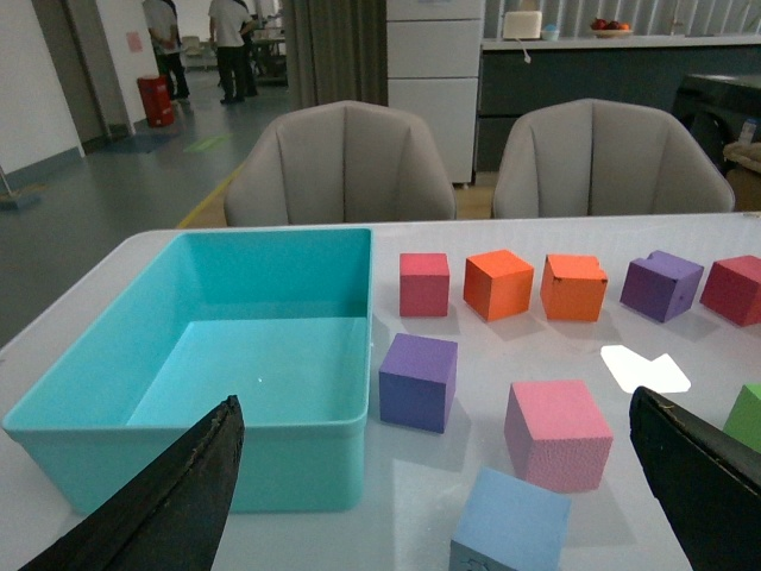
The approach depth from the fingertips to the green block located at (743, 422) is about 20 cm.
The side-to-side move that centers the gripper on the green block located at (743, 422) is 29 cm to the right.
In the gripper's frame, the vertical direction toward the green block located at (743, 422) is down.
